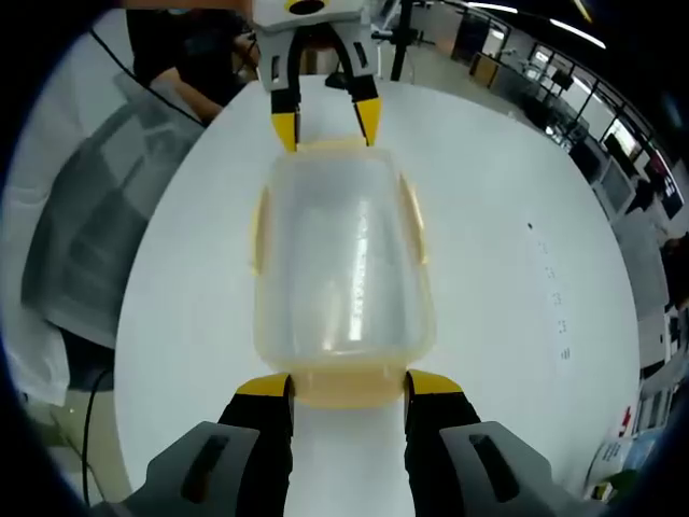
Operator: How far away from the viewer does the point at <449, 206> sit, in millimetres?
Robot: The estimated depth of the point at <449, 206> from the camera is 275 mm.
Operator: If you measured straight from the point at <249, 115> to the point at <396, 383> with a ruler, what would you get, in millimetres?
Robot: The point at <249, 115> and the point at <396, 383> sit about 491 mm from each other.
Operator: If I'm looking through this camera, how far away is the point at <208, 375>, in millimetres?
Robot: Measured from the camera, the point at <208, 375> is 169 mm away.
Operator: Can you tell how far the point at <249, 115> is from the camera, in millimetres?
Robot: Judging by eye, the point at <249, 115> is 353 mm from the camera.
